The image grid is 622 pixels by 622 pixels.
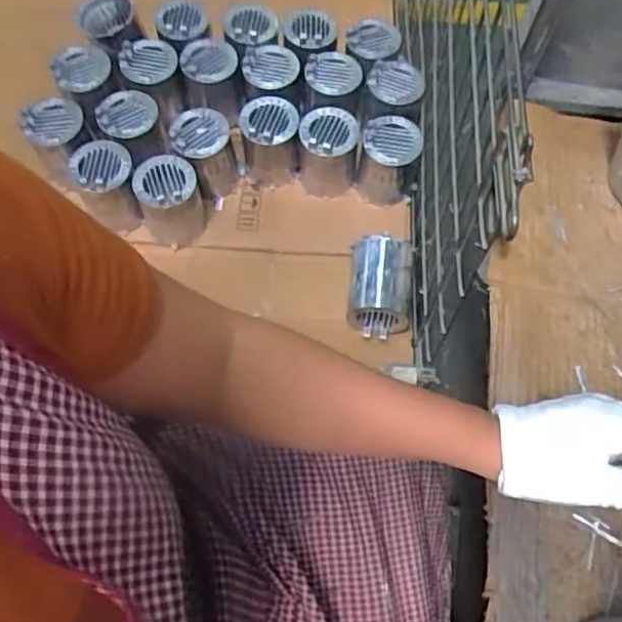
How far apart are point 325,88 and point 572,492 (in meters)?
0.745

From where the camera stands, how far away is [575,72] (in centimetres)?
64.2

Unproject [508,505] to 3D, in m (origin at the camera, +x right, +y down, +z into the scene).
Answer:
(0.144, 0.141, 0.461)

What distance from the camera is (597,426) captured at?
1.371ft

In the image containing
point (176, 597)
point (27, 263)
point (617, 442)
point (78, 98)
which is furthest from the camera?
point (78, 98)

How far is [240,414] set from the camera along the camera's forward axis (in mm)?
443

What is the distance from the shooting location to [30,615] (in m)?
0.262

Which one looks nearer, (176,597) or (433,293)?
(176,597)

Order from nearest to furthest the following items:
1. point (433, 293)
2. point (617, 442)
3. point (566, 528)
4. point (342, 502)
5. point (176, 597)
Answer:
1. point (176, 597)
2. point (617, 442)
3. point (566, 528)
4. point (342, 502)
5. point (433, 293)

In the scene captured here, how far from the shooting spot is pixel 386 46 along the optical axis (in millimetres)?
1022

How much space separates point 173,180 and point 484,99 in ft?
1.514

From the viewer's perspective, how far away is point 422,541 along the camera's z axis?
672 mm

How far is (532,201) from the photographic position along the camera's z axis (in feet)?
1.831

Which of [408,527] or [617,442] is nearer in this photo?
[617,442]

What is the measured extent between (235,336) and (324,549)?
282mm

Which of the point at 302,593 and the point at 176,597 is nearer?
the point at 176,597

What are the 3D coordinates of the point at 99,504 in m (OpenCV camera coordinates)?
(-0.096, 0.089, 0.295)

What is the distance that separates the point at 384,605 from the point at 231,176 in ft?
2.129

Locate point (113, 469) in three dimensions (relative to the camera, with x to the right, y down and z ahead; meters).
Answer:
(-0.094, 0.075, 0.306)

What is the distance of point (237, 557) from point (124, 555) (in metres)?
0.248

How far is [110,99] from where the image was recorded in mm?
949

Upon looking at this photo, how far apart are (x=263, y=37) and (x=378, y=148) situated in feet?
0.877

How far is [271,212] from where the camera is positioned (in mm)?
1027
